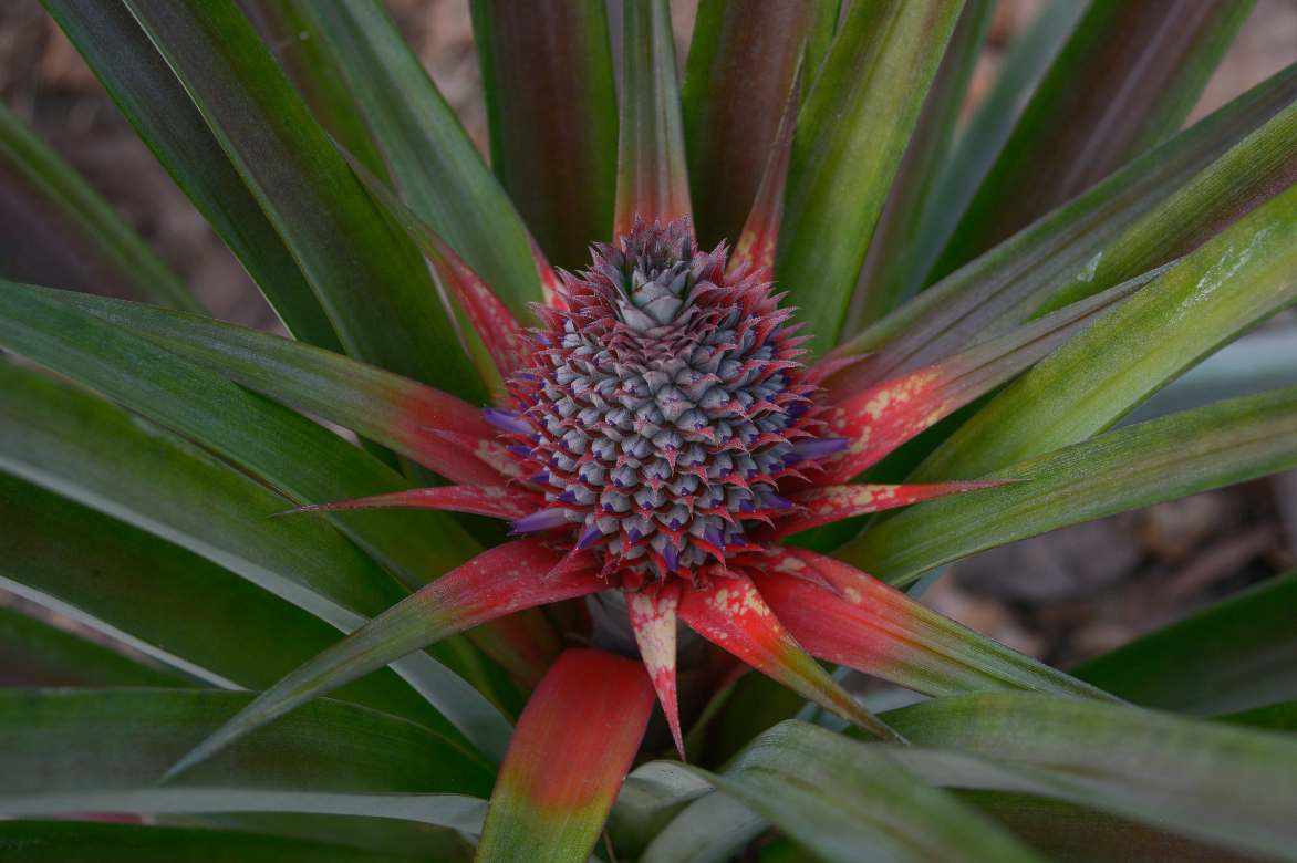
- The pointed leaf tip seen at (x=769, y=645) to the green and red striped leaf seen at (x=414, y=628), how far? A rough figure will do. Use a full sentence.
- The pointed leaf tip seen at (x=769, y=645) and the green and red striped leaf seen at (x=414, y=628) sit about 9 centimeters from each other.
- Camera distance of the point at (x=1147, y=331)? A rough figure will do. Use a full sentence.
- From the viewpoint of this photo, the point at (x=1147, y=331) is 42 centimeters away.
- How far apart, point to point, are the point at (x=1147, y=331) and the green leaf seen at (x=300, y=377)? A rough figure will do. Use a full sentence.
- The actual distance between the point at (x=1147, y=331) and the green leaf seen at (x=300, y=377) is close to 23 centimeters.
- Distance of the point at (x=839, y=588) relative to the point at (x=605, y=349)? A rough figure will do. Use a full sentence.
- A string stretched from the point at (x=605, y=349) to the point at (x=839, y=588) would measure 9 centimeters.
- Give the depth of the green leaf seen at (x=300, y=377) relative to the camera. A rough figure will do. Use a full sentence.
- The camera is separated from the green leaf seen at (x=300, y=377) by 43 centimeters.
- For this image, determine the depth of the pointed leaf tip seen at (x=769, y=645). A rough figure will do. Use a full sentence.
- Measured from the camera, the pointed leaf tip seen at (x=769, y=645) is 42 centimeters away.
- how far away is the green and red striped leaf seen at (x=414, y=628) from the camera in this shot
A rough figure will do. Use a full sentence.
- From the lens, the green and red striped leaf seen at (x=414, y=628) is about 40 centimeters away.
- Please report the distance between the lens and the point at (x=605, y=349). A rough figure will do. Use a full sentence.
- The distance between the lens and the point at (x=605, y=349) is 44 centimeters.
